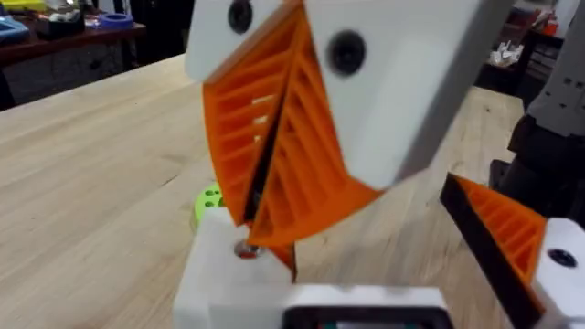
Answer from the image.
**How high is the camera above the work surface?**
28.0 centimetres

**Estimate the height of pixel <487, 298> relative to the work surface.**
0.0 centimetres

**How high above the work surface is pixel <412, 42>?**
26.4 centimetres

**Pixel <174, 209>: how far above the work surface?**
0.0 centimetres

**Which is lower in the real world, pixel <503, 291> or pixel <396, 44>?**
pixel <503, 291>

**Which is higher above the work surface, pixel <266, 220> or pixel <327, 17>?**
pixel <327, 17>

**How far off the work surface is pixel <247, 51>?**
24.9 centimetres

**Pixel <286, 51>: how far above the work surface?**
25.1 centimetres

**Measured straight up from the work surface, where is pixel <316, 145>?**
23.2 centimetres

